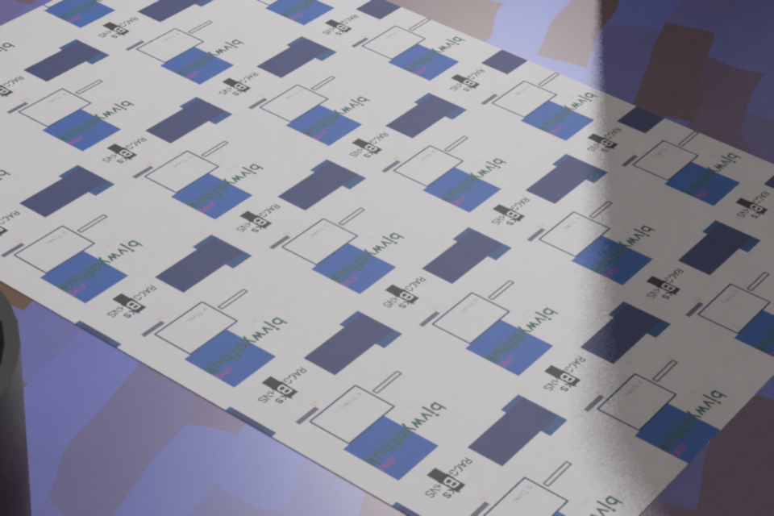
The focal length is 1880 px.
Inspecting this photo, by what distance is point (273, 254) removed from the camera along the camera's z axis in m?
0.56

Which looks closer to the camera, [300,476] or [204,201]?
[300,476]

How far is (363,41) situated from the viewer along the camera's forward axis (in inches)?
26.05

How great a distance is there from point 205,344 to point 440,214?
96 millimetres

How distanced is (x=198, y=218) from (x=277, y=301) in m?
0.05

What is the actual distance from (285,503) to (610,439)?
9.0 cm

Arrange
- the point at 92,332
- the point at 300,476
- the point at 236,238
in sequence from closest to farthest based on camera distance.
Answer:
the point at 300,476, the point at 92,332, the point at 236,238

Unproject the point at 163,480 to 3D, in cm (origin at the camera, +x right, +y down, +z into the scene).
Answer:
(-5.7, 5.7, 47.6)

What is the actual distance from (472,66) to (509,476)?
8.18 inches

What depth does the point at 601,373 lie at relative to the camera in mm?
522

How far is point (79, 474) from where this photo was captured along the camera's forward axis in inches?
18.74

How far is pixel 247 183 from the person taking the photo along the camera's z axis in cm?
58.6

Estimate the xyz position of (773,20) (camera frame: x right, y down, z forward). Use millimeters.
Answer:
(143, -88, 694)

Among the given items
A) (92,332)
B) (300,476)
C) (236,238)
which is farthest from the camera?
(236,238)

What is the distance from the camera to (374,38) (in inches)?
26.14

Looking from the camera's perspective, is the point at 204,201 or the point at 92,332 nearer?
the point at 92,332

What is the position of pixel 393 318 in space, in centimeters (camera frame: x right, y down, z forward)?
(0.2, 1.7, 53.5)

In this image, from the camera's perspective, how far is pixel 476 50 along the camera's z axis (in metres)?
0.66

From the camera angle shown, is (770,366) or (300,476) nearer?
(300,476)

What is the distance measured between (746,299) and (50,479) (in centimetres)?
21.1

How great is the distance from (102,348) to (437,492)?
10.5 centimetres

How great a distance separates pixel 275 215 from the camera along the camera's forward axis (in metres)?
0.57

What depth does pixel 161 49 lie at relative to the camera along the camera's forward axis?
0.65 meters
